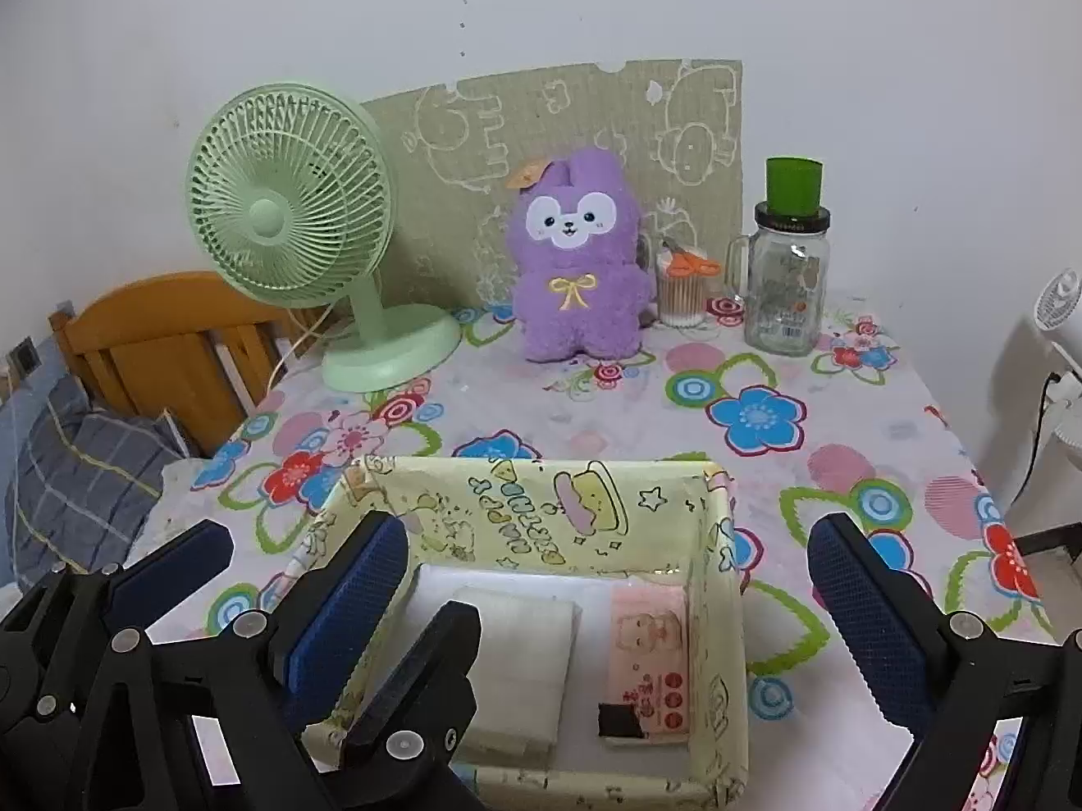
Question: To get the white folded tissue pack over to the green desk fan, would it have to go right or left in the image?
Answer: left

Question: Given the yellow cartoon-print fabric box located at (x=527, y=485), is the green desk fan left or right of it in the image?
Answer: left

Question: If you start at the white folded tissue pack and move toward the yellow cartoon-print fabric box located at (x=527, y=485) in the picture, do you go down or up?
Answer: up

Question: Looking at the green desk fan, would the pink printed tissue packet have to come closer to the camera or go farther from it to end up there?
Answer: farther

